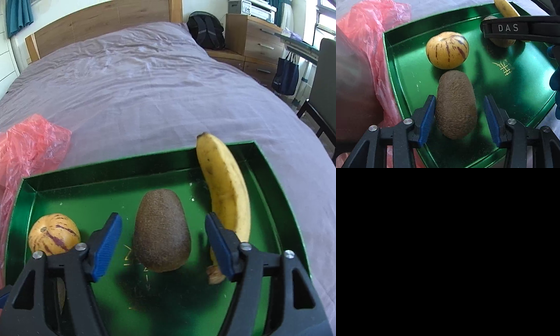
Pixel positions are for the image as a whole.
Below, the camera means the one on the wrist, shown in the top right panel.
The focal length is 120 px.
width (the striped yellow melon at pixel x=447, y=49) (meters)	0.051
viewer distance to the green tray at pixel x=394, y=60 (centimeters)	16.8
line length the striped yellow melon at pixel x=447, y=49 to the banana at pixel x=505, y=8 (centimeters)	16.2
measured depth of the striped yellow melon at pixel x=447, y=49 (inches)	5.2
